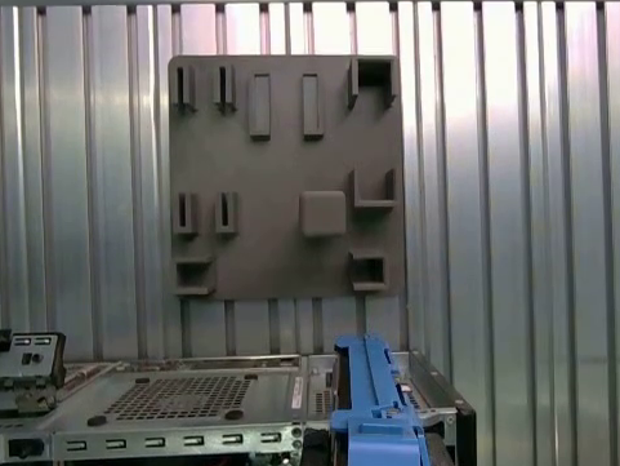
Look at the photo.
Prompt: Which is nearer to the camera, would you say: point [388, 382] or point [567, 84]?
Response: Point [388, 382]

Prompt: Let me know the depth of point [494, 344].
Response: 46.6 centimetres

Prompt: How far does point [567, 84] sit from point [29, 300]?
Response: 53.4 centimetres

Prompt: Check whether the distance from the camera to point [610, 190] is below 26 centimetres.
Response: No

